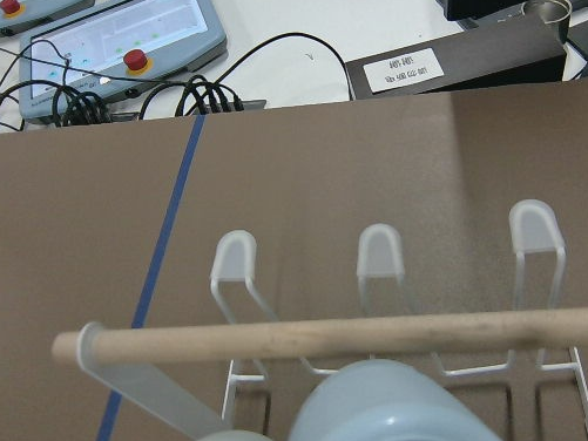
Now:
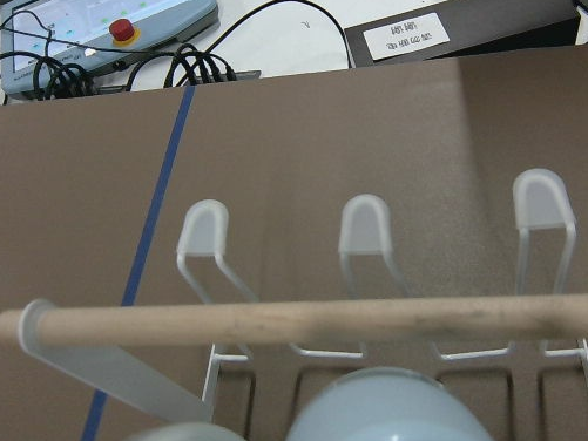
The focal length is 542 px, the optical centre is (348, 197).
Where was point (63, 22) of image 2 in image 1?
[80, 52]
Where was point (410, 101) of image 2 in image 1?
[406, 132]
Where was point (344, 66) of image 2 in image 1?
[345, 98]
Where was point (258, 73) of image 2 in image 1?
[264, 102]
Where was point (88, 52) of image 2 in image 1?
[103, 80]
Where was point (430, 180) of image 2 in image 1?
[423, 206]
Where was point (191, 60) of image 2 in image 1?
[201, 90]
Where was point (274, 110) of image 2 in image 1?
[279, 139]
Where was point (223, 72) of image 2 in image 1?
[231, 101]
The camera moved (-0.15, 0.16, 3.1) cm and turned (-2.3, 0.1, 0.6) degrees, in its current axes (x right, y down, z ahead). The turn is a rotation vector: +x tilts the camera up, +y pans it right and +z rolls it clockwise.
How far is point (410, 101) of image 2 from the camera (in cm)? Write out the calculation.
Same point in image 1: (406, 132)
Lens distortion: small
With the camera's turn undone = (406, 132) rotated by (2.3, -0.1, -0.6) degrees = (405, 109)
Parallax in y = 109 - 101 = 8 px, too small to triangulate
Estimated depth ≈ 45.9 cm
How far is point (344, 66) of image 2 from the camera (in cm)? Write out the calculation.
Same point in image 1: (345, 98)
Lens distortion: small
With the camera's turn undone = (345, 98) rotated by (2.3, -0.1, -0.6) degrees = (343, 75)
Parallax in y = 75 - 66 = 9 px, too small to triangulate
Estimated depth ≈ 65.1 cm
